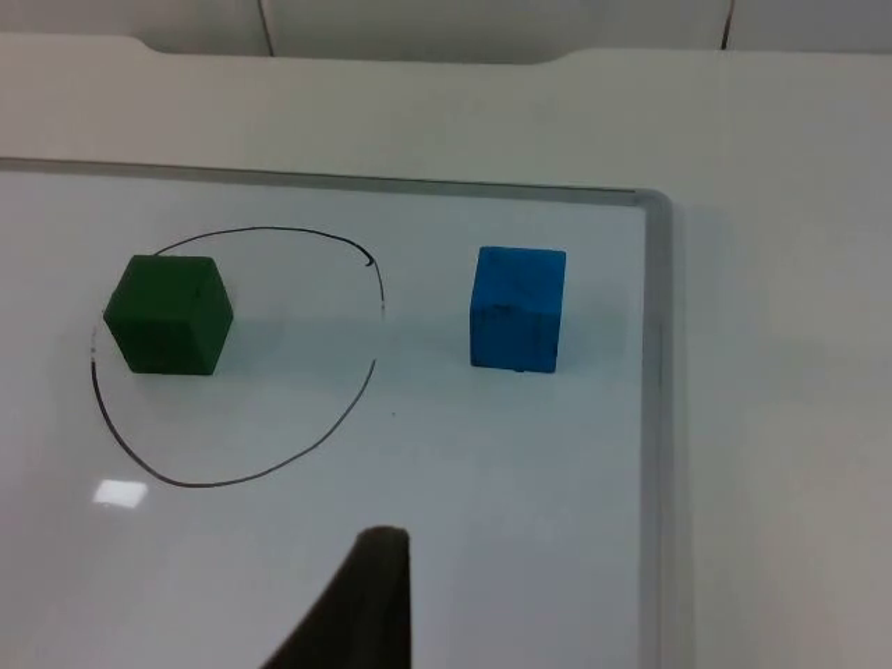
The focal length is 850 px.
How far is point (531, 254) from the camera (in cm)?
46.8
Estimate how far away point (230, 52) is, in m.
0.795
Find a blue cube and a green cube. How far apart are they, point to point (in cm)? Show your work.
Blue cube: at (519, 282), depth: about 45.4 cm
Green cube: at (169, 312), depth: about 45.6 cm
Offset in the image plane: about 18.8 cm
Depth offset = 45.6 - 45.4 = 0.2 cm
Total distance = sqrt(offset in the image plane^2 + depth offset^2) = sqrt(18.8^2 + 0.2^2) = 18.8 cm
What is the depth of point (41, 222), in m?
0.599
